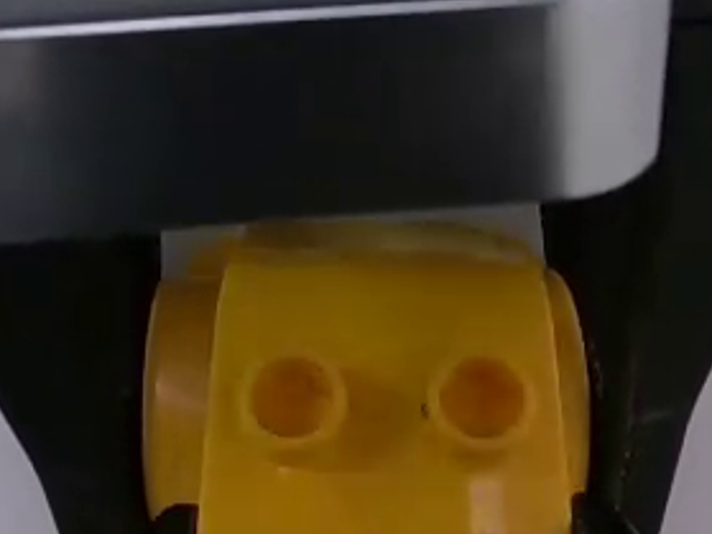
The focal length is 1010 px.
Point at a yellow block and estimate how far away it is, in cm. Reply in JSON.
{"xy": [384, 473], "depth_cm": 9.1}
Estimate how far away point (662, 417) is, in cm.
11.1
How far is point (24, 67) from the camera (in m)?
0.060
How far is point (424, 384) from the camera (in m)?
0.096
